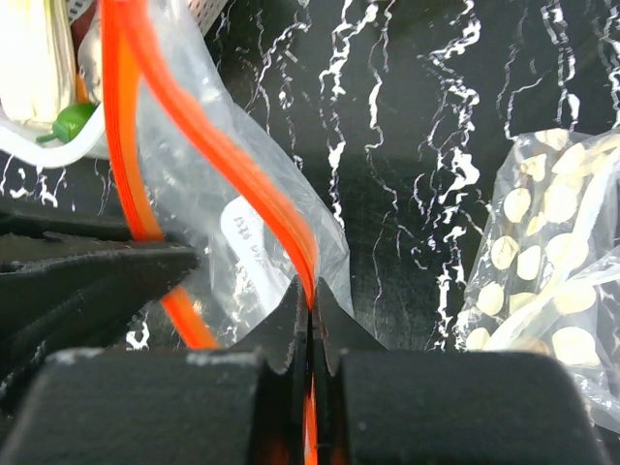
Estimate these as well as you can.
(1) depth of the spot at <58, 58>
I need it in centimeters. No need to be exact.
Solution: ~32cm.
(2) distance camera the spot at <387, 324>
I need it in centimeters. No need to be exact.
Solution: ~35cm.
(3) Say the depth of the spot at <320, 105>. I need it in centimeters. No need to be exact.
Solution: ~38cm.
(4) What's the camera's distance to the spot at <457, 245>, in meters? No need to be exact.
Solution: ~0.36m.
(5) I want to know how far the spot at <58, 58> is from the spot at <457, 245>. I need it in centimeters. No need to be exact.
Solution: ~39cm.
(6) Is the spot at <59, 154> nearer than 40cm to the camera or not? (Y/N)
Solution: Y.
